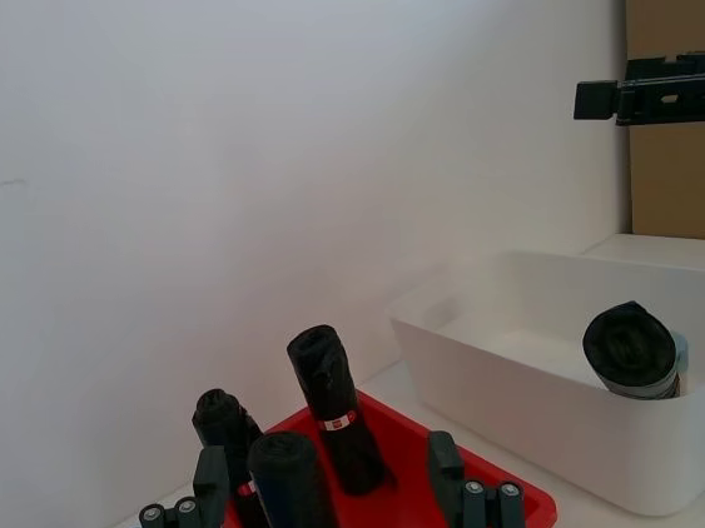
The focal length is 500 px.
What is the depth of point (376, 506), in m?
0.429
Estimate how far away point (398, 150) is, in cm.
59.8
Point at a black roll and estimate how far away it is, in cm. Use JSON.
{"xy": [317, 353], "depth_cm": 39.1}
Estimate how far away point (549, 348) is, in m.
0.574
